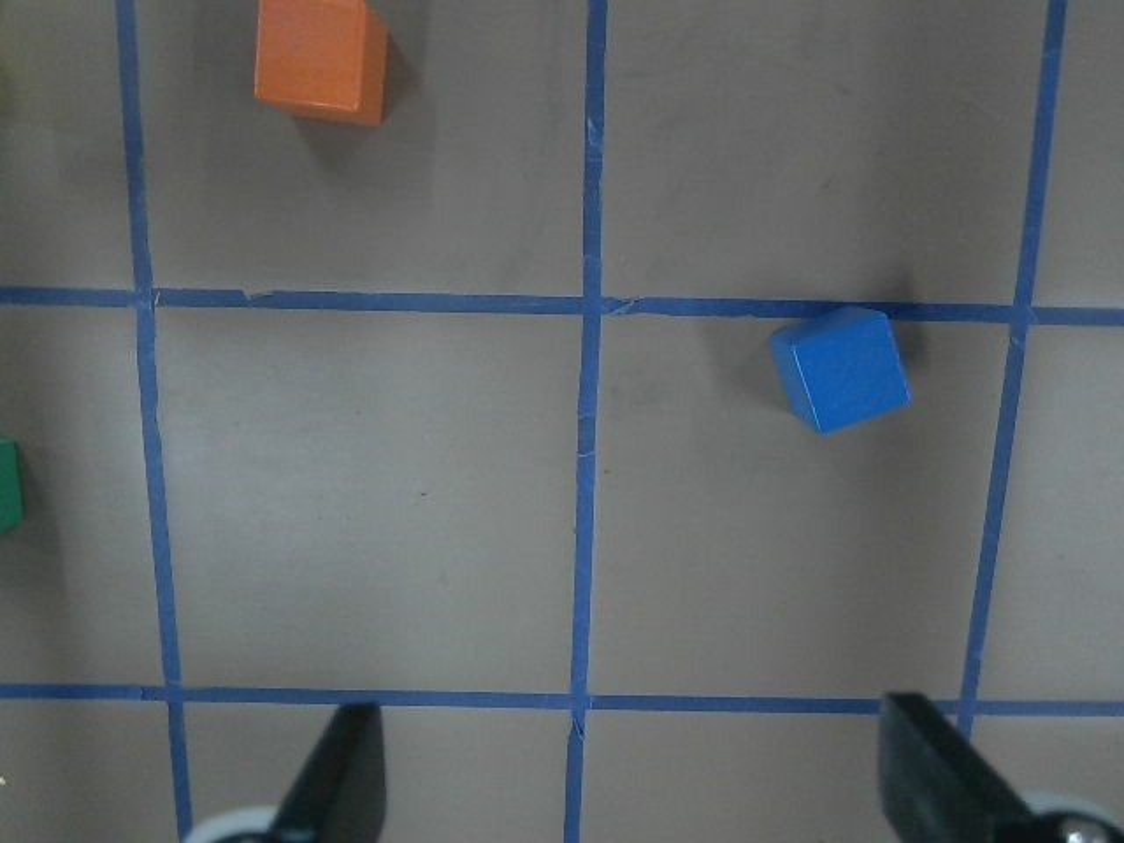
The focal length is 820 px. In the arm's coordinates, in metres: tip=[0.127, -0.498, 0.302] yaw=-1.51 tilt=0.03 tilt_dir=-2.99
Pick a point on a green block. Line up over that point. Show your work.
Green block: at (9, 455)
Spot straight below the gripper: (586, 448)
Gap right in the image ≈ -0.326 m
Gap up in the image ≈ 0.005 m
Image right, in the arm's axes = (cos(yaw), sin(yaw)) = (cos(-1.51), sin(-1.51)) = (0.061, -0.998)
Image up, in the arm's axes = (-sin(yaw), cos(yaw)) = (0.998, 0.061)
Move = gap right × image right + gap up × image up = -0.326 × (0.061, -0.998) + 0.005 × (0.998, 0.061) = (-0.015, 0.326) m
New position = tip + move = (0.127, -0.498) + (-0.015, 0.326) = (0.112, -0.172) m
Length of the move = √((-0.015)² + 0.326²) = 0.326 m
Lined up to begin with (within 0.02 m)? 0.326 ≥ 0.02, so no
